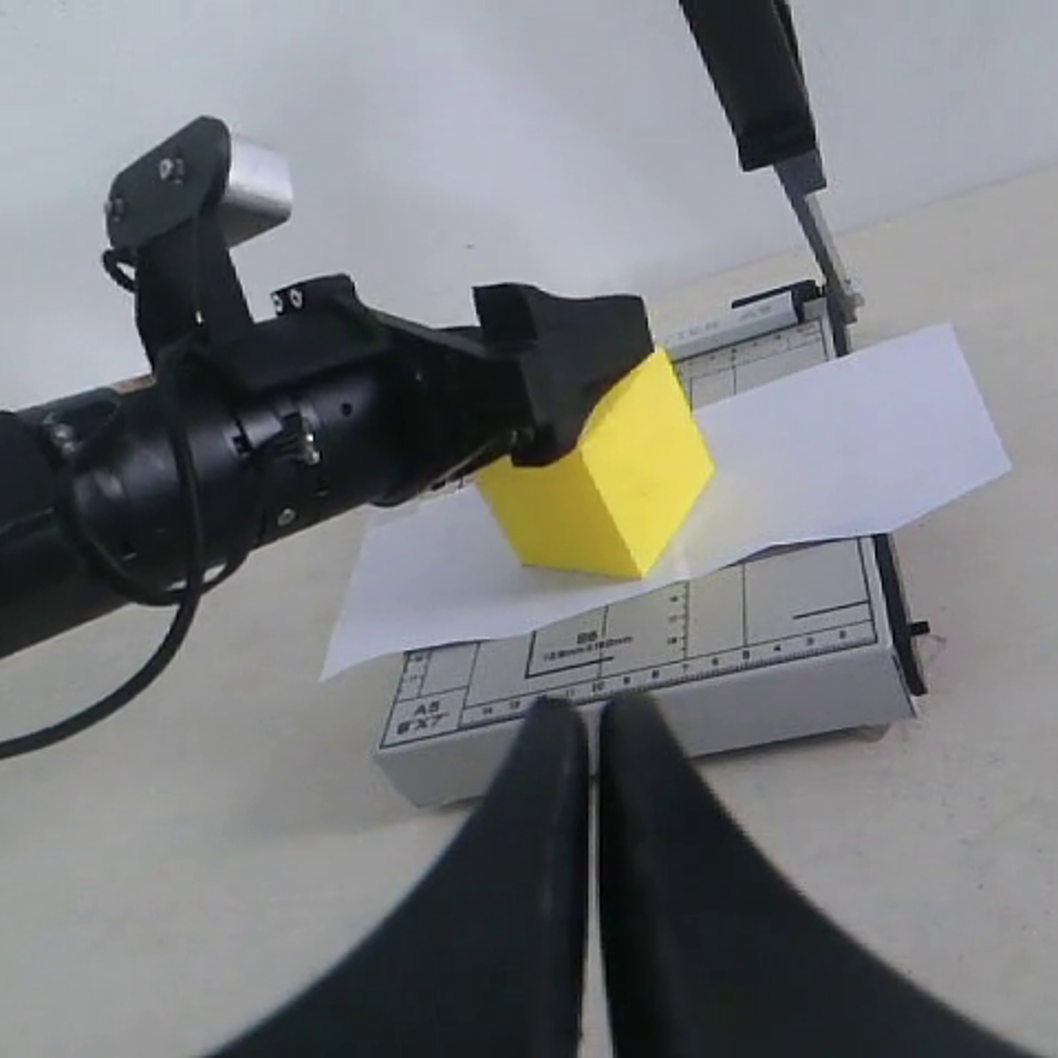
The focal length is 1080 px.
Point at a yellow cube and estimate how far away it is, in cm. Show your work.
Position in the image: (598, 512)
Opposite edges: (519, 553), (697, 430)
Span in the image = sqrt((697 - 519)**2 + (553 - 430)**2) = 216 px
Real span ~ 8.1 cm
Depth = focal length * real span / span in the image = 1080 * 8.1 / 216 = 40.5 cm
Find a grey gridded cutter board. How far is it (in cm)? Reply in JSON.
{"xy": [759, 651], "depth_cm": 33.4}
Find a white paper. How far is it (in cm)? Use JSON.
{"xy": [871, 439], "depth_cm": 39.5}
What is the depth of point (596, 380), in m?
0.336
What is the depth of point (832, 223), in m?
0.613
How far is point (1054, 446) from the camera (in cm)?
41.0
